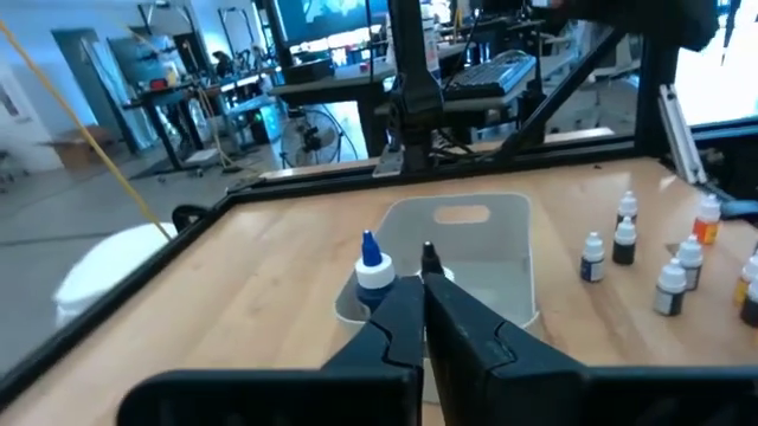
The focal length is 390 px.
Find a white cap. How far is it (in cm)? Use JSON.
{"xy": [624, 237], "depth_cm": 37.4}
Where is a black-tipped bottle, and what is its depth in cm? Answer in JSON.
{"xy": [430, 259], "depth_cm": 25.5}
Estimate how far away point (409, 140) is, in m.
0.669
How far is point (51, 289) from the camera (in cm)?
230.6
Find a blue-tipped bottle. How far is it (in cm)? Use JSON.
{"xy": [374, 268], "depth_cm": 28.2}
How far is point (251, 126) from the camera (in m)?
4.873
